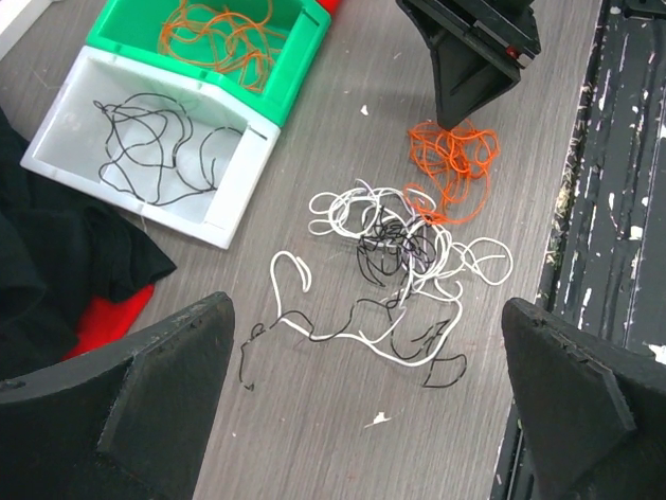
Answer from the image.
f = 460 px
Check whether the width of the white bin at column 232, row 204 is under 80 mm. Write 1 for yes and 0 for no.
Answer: 0
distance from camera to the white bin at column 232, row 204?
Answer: The camera is 39.8 cm from the white bin at column 232, row 204.
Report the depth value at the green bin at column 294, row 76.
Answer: It's roughly 41.8 cm from the lens.
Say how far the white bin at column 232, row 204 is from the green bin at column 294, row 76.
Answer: Straight line: 13.1 cm.
